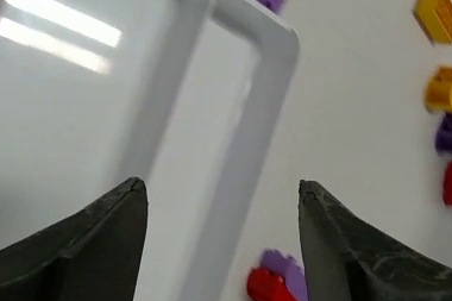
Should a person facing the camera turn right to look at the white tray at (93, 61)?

Yes

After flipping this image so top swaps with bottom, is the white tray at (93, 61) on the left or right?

Left

